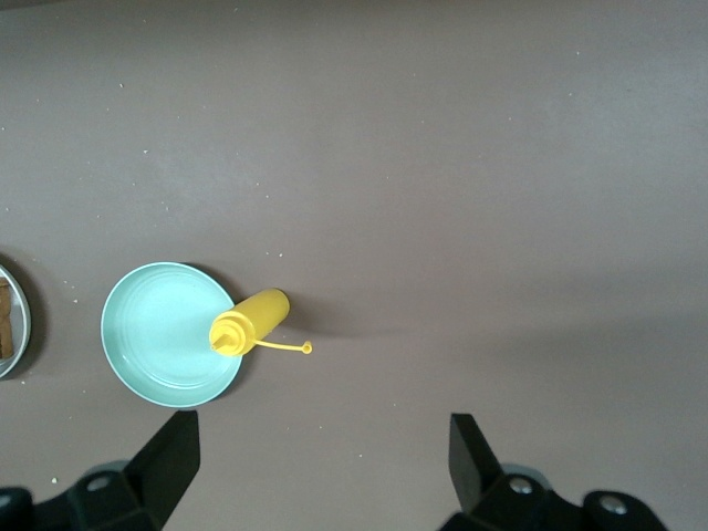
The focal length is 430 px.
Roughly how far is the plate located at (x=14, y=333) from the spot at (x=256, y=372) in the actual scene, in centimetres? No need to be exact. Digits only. 36
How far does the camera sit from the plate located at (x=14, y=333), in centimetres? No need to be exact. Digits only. 61
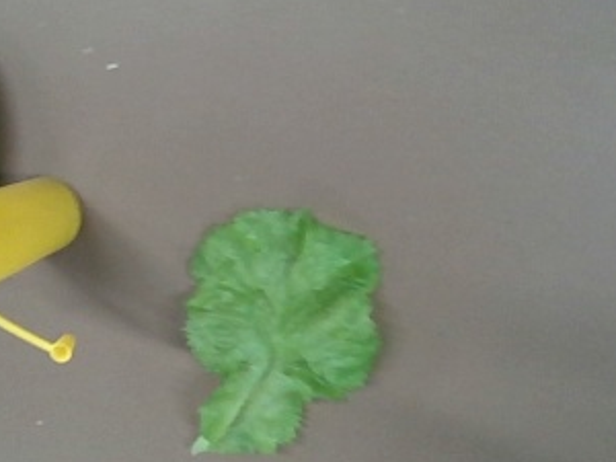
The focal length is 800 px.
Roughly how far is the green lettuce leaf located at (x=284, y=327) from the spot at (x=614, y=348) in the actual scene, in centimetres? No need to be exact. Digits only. 18
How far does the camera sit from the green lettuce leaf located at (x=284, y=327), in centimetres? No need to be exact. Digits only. 47
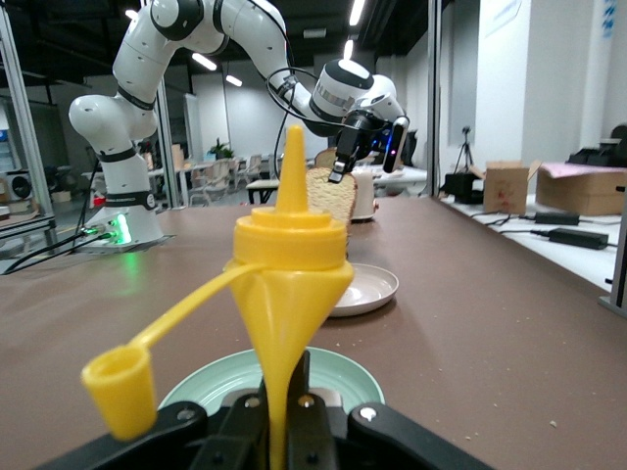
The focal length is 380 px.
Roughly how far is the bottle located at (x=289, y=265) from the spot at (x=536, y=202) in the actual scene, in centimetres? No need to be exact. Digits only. 155
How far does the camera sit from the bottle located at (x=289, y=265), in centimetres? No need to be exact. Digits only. 12
